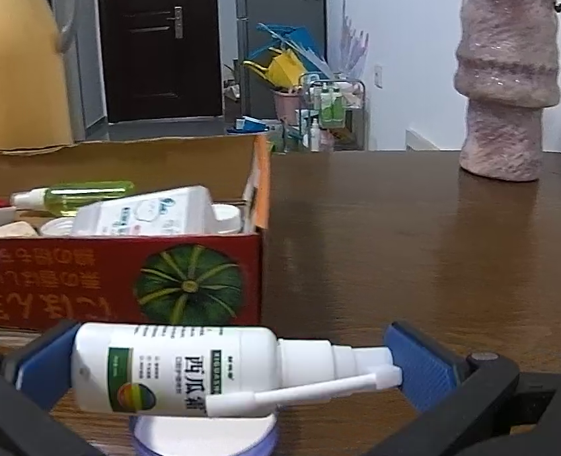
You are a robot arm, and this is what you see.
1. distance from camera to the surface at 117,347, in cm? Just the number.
12.1
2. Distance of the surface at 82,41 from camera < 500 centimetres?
yes
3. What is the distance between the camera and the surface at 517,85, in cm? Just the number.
49.2
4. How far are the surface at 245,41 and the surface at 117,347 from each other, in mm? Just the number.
3050
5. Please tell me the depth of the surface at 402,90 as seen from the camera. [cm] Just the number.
160.0
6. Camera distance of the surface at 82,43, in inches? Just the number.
151.8
